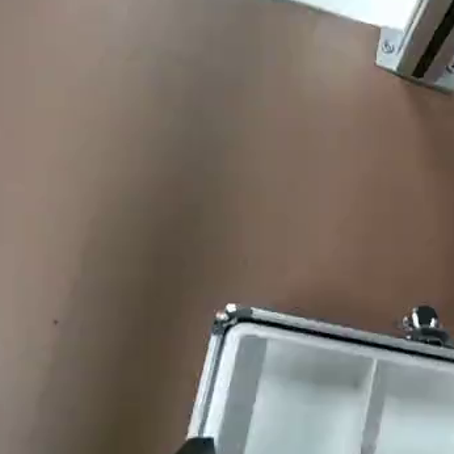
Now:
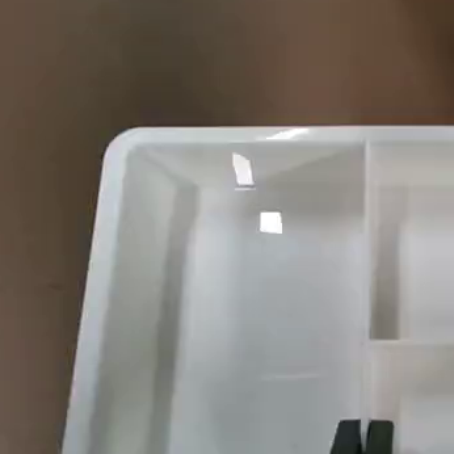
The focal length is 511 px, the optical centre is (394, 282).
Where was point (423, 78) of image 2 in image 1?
[433, 198]
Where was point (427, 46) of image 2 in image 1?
[441, 173]
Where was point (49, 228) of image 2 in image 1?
[70, 272]
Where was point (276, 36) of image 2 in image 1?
[314, 140]
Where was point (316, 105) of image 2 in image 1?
[338, 205]
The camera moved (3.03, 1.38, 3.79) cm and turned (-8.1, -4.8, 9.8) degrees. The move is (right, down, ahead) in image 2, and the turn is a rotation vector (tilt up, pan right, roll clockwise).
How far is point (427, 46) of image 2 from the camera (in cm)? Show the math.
In image 1: (441, 173)
Lens distortion: small
With the camera's turn undone = (441, 173) rotated by (8.1, 4.8, -9.8) degrees = (461, 83)
Parallax in y = 83 − 46 = 37 px
Pixels from centre = 83 − 282 = -199 px
Depth = (focal length × move down − pixels from centre × move ahead) ÷ parallax = (511 × 1.38 − (-199) × 3.79) ÷ 37 = (705.18 − (-754.21)) ÷ 37 = 1459.39 ÷ 37 = 39.4 cm
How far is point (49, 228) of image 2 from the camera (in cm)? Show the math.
In image 1: (70, 272)
Lens distortion: too large to triangulate
Depth by eye ≈ 34.9 cm
